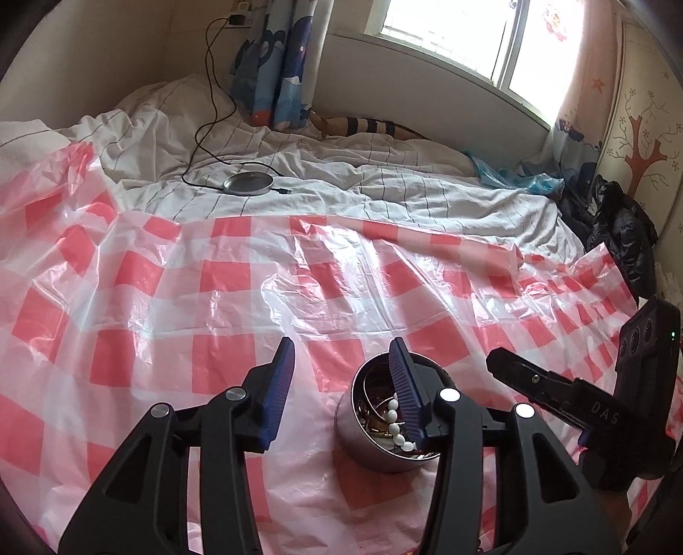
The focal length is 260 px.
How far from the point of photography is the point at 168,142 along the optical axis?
0.448 meters

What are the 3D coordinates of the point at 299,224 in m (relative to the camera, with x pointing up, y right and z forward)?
(0.078, -0.057, 0.375)

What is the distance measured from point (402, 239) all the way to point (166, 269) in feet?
1.115

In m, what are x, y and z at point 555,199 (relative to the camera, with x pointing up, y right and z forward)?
(0.332, 0.910, 0.792)

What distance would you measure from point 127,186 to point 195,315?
1.261 ft

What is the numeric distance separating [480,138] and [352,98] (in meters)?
0.583

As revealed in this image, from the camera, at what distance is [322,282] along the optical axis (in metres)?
0.314

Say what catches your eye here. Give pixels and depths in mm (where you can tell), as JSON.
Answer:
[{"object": "round metal disc", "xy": [249, 184], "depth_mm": 475}, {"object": "beads", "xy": [395, 430], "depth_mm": 165}, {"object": "white striped quilt", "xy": [341, 188]}]

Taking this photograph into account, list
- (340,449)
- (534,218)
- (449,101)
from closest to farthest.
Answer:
(340,449) < (534,218) < (449,101)

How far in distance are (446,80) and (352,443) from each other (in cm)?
114.1

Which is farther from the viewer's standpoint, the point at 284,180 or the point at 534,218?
the point at 534,218

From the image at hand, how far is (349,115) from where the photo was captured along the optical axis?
0.821 m

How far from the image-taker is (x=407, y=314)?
12.00 inches

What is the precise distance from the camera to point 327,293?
11.88 inches

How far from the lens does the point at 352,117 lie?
32.65 inches

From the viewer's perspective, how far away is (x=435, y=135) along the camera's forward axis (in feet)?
2.950

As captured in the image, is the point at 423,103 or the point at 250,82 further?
the point at 423,103

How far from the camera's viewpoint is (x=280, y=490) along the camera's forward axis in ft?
0.447
